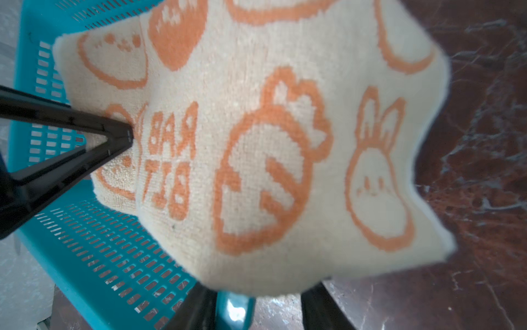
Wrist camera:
Tell me whether the jaws would still fall short of the blue basket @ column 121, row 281 once pushed 2.7 cm along their axis. (yes/no) -> yes
Is the target, the blue basket, left or right of where the fingers are? -> left
How much more must the gripper move forward for its fingers to be level with the towel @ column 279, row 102? -> approx. 0.6 cm
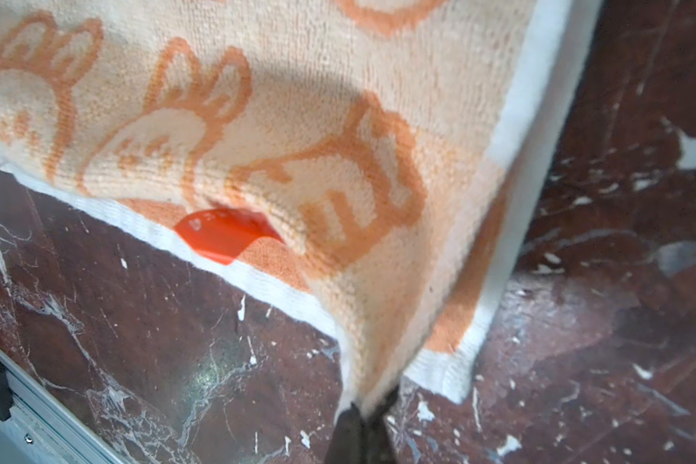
Tell me whether the jaws would still fall short of the towel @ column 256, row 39 once pushed 4 cm along their axis. (yes/no) -> yes
Is the target, the towel, left or right of where the fingers are? -> left
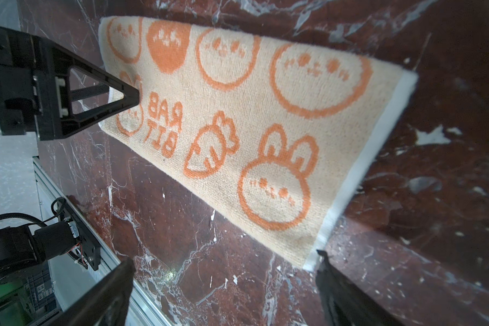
Tell me whether the jaws would still fall short of the towel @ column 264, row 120 once pushed 8.1 cm along their axis. (yes/no) -> no
Is the target, the towel, left or right of where the fingers are? -> right
